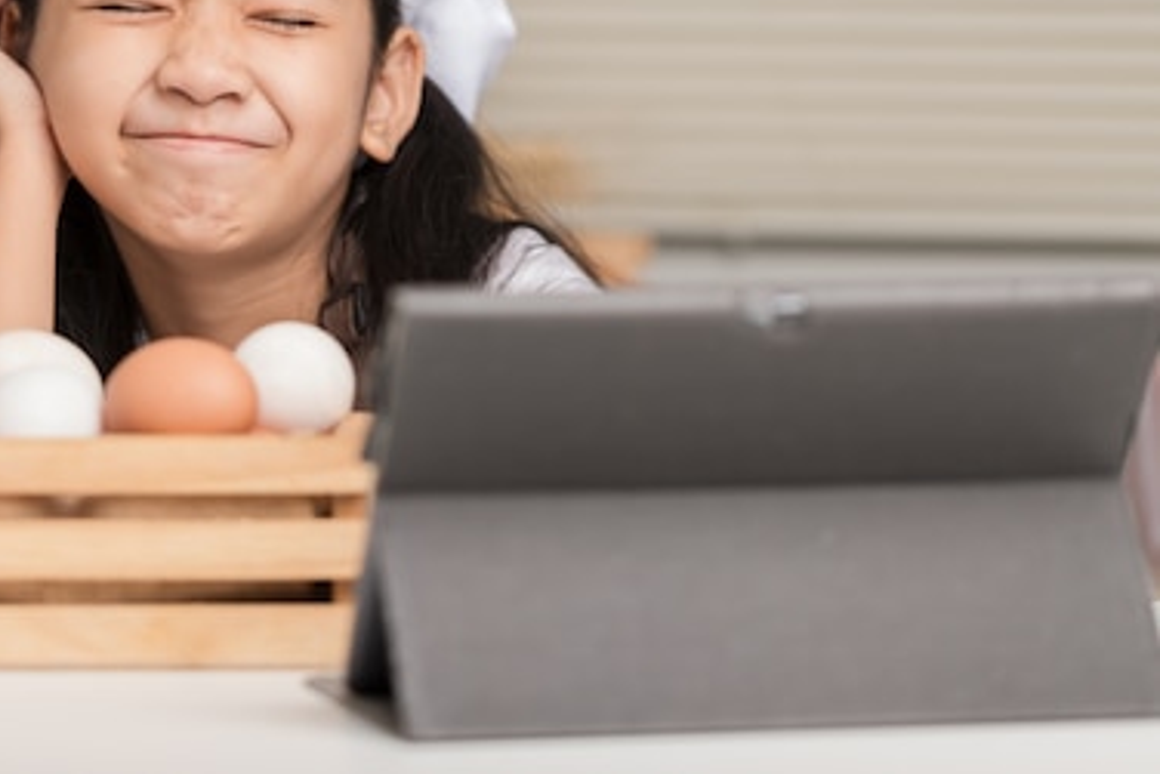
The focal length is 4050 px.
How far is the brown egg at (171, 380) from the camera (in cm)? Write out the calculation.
Endpoints: (104, 392), (256, 392)
Real size ≈ 5.1 cm
Apparent size = 256 − 104 = 152 px
Depth = focal length × real size ÷ apparent size = 4050 × 5.1 ÷ 152 = 135.9 cm
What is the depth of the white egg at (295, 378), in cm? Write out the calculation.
Endpoints: (236, 359), (350, 359)
Real size ≈ 4.0 cm
Apparent size = 350 − 236 = 114 px
Depth = focal length × real size ÷ apparent size = 4050 × 4.0 ÷ 114 = 142.1 cm
